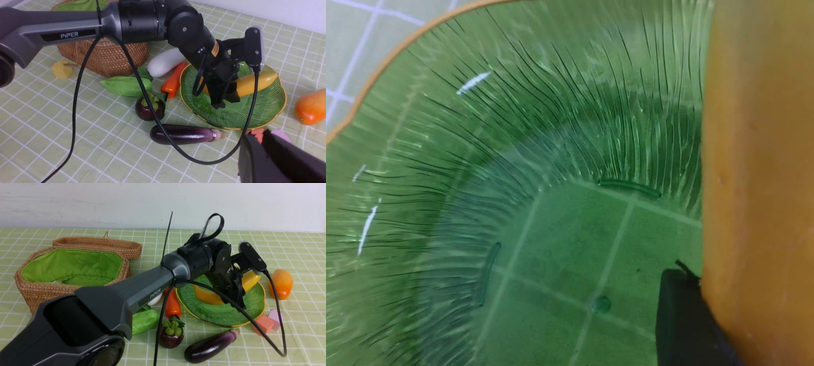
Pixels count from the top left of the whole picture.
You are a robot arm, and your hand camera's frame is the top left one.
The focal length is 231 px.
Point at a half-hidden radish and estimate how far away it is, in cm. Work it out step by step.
Pixel: (164, 62)
Edge pixels: (158, 54), (170, 70)
Apparent size = sqrt((170 - 158)^2 + (70 - 54)^2) = 20 px
Actual size ≈ 5.3 cm
Distance = focal length * actual size / apparent size = 231 * 5.3 / 20 = 61.2 cm
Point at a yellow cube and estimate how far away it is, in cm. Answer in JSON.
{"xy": [60, 69], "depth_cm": 61.9}
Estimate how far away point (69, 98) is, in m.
0.597
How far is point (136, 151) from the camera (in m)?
0.493
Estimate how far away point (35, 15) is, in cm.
29.9
